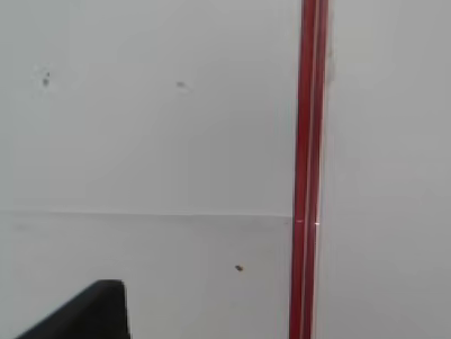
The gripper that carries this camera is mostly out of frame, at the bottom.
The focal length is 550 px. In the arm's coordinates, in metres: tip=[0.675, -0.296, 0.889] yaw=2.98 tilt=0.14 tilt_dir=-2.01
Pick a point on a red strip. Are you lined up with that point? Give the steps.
Red strip: pixel (308, 199)
Going straight down, the gripper lands at: (290, 183)
Error right in the image: about 0.008 m
Error up in the image: about -0.007 m
Image right, in the arm's axes = (cos(yaw), sin(yaw)) = (cos(2.98), sin(2.98)) = (-0.987, 0.161)
Image up, in the arm's axes = (-sin(yaw), cos(yaw)) = (-0.161, -0.987)
Move = error right * image right + error up * image up = 0.008 * (-0.987, 0.161) + (-0.007) * (-0.161, -0.987) = (-0.007, 0.008) m
Goal = tip + move = (0.675, -0.296) + (-0.007, 0.008) = (0.668, -0.288) m
Length of the move = sqrt((-0.007)^2 + 0.008^2) = 0.011 m
Lined up (within 0.02 m)? 0.011 < 0.02, so yes
